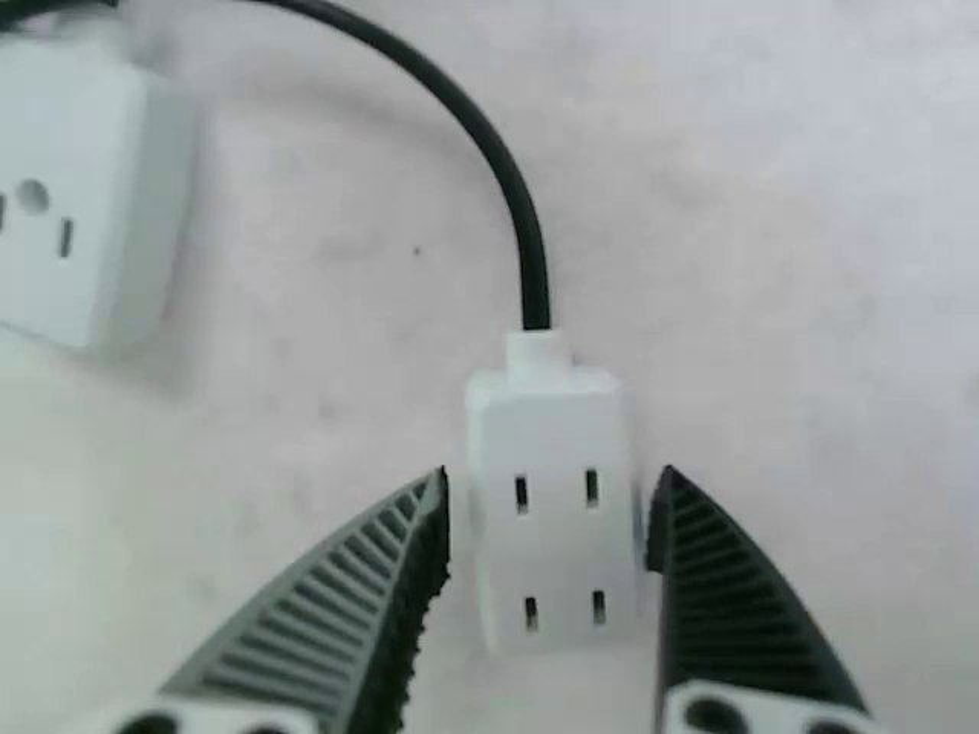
Input: In the real world, how wide is the white adaptor at (x=556, y=497)?
1: 28 millimetres 2: 11 millimetres 3: 17 millimetres 4: 45 millimetres
Output: 1
Input: Need the white adaptor at (x=556, y=497)'s length.
1: 37 millimetres 2: 82 millimetres 3: 55 millimetres 4: 122 millimetres
Output: 3
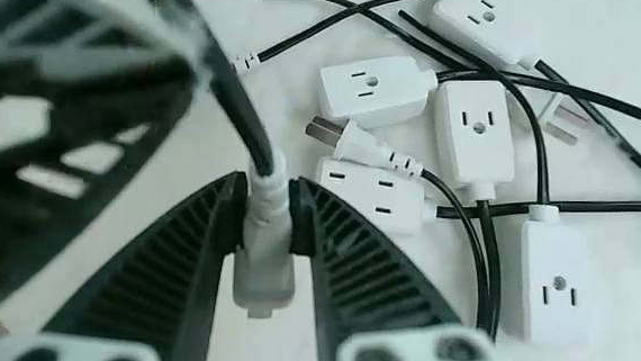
Input: In the real world, how wide is the white plug at (x=382, y=91)?
1: 68 millimetres 2: 34 millimetres
Output: 2
Input: Need the white plug at (x=382, y=91)'s length.
1: 59 millimetres 2: 121 millimetres
Output: 1
